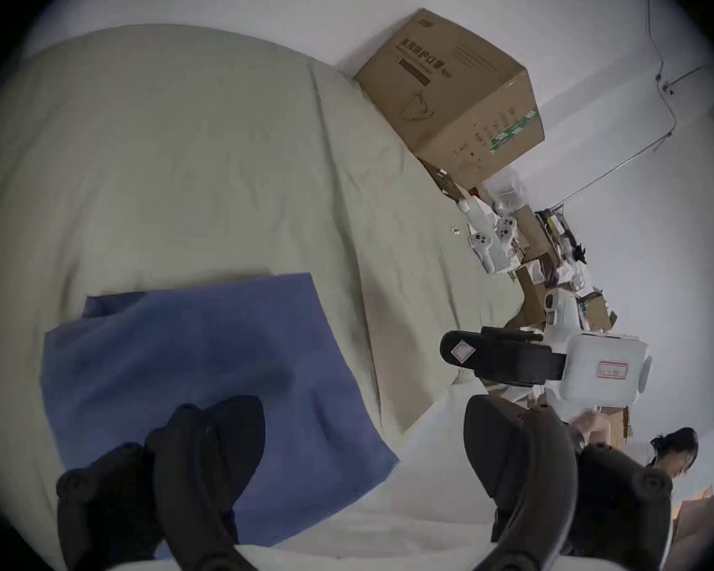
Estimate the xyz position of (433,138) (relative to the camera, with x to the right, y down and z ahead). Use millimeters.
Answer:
(247, -486, 665)

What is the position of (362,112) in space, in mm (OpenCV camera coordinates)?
(12, -519, 601)

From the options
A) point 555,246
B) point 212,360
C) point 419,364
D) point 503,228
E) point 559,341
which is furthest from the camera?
point 555,246

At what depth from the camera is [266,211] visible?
24.1cm

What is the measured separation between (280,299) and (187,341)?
0.08m

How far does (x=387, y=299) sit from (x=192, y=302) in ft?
0.72

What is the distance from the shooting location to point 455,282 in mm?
457

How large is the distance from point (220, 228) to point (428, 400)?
30.5 centimetres

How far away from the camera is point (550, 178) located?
170.0cm

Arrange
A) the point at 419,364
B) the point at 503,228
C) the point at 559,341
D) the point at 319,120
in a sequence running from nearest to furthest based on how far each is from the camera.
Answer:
the point at 559,341 < the point at 419,364 < the point at 319,120 < the point at 503,228

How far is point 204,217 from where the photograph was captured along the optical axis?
0.631 feet

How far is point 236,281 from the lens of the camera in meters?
0.19

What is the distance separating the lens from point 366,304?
0.904ft

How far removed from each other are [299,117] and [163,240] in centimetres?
35.2

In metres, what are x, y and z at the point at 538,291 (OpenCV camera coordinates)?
(0.969, 0.022, 1.041)

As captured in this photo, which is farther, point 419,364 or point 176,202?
point 419,364

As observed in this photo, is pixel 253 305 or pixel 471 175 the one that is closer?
pixel 253 305

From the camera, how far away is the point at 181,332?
133mm

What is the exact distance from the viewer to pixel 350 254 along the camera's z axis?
296 millimetres

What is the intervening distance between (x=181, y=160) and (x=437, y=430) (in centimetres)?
44.4

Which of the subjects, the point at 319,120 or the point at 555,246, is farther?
the point at 555,246

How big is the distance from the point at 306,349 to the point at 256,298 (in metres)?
0.06

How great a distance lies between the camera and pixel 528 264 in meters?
1.07
